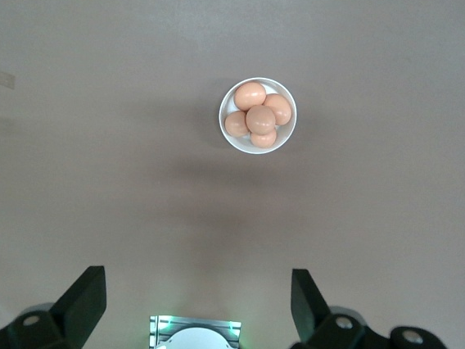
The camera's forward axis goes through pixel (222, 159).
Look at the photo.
> Quick one: the egg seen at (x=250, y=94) relative to the gripper fingertips, in inches, axes x forward, y left, z up?
(12.3, -2.1, 6.2)
